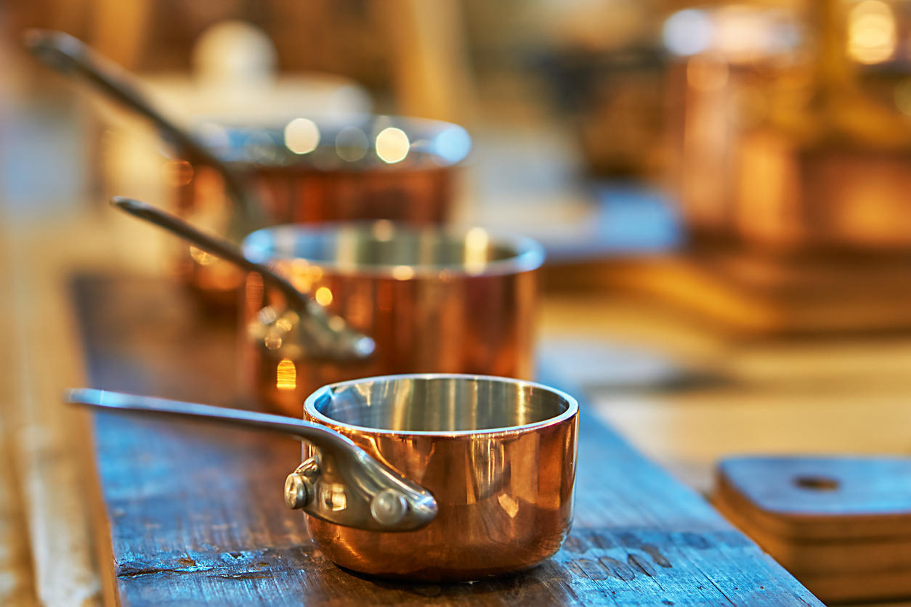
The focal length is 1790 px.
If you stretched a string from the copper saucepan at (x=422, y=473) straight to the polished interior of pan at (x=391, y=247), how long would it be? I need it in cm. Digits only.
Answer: 27.4
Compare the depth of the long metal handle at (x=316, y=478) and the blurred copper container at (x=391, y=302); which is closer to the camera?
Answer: long metal handle
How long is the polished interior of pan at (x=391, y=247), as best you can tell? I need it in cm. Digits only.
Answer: 13.3
